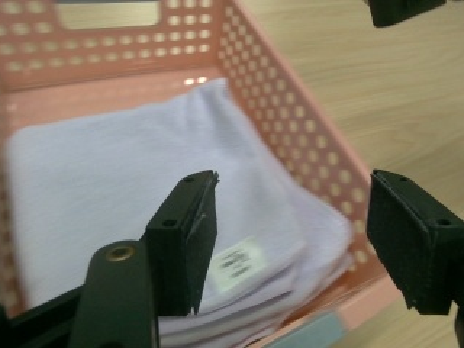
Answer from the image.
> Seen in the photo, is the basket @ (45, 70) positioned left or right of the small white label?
left
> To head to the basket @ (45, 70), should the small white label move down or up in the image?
up
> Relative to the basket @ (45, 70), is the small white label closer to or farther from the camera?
closer
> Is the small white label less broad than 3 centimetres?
yes
